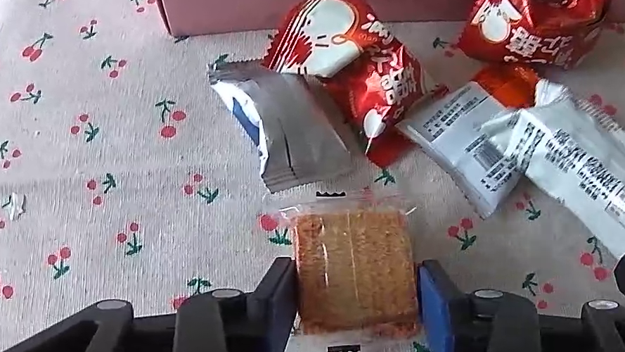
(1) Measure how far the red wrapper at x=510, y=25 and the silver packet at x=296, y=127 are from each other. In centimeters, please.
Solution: 10 cm
